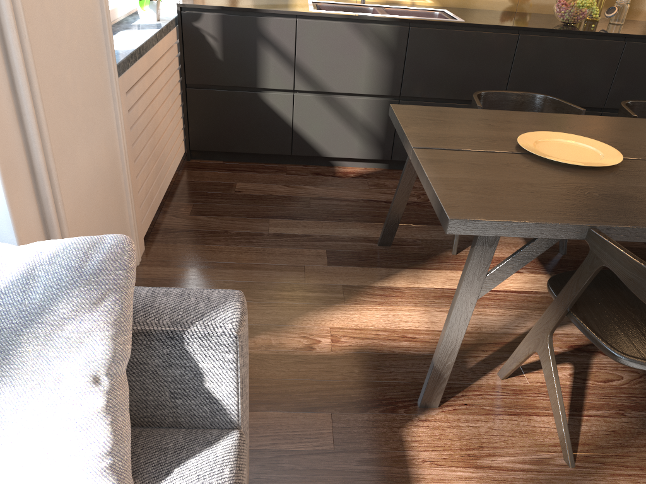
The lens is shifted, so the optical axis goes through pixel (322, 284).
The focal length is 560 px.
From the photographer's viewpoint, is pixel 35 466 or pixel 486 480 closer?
pixel 35 466

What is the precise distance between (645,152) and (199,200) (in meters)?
2.08

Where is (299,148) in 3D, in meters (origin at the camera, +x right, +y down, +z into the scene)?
(-0.14, -0.84, 3.46)

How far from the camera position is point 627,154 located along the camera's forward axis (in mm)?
2006

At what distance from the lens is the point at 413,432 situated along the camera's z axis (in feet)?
5.66

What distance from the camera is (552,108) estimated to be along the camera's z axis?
2.70 m

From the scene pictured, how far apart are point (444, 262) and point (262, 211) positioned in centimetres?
99

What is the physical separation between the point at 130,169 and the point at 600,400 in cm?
197

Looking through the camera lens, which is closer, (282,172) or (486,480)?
(486,480)

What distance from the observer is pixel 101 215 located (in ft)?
6.40

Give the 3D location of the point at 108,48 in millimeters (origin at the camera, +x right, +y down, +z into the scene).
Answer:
(-748, -822, 1943)

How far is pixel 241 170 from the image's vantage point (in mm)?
3407

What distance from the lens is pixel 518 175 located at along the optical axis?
1752 mm

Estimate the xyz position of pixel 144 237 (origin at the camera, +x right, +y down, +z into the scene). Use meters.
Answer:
(-0.84, -0.22, 2.63)

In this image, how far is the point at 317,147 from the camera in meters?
3.46

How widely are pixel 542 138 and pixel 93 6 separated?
1620mm

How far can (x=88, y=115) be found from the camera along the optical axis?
1.79 m

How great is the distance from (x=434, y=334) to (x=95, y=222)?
1.30 m

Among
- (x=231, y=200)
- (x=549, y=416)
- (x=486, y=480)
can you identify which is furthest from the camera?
(x=231, y=200)

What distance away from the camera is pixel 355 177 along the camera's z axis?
11.3 ft

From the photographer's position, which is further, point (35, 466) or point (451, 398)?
point (451, 398)

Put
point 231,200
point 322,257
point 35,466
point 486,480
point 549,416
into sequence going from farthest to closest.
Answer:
point 231,200 > point 322,257 > point 549,416 > point 486,480 > point 35,466

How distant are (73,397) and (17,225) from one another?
25.1 inches
